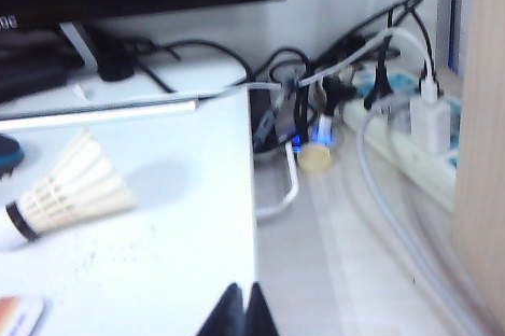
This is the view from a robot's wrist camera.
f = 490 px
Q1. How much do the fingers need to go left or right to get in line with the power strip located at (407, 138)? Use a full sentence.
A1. Measured left/right from the fingertips, the power strip located at (407, 138) sits 0.105 m to the right.

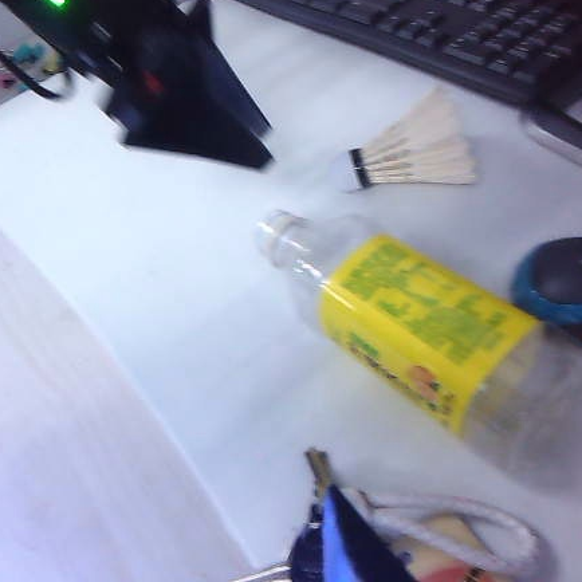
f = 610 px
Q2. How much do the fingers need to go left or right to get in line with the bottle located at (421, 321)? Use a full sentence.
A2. Measured left/right from the fingertips, the bottle located at (421, 321) sits 0.098 m to the right.

